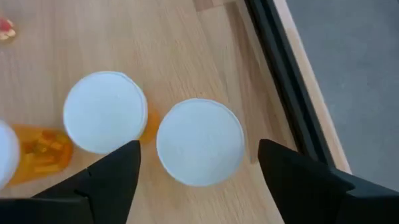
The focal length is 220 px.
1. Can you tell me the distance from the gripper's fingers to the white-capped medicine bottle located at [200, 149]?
0.003 m
